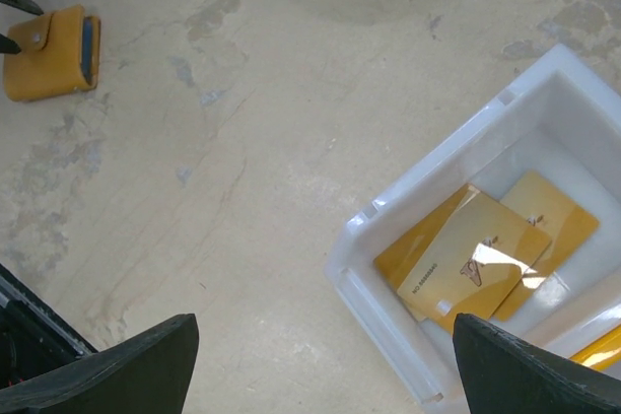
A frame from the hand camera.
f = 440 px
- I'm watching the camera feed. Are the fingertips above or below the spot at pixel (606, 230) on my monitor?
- Below.
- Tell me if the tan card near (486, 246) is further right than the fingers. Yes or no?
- Yes.
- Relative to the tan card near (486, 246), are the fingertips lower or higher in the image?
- Lower.
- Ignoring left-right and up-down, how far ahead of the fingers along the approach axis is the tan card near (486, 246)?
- 11.4 centimetres.
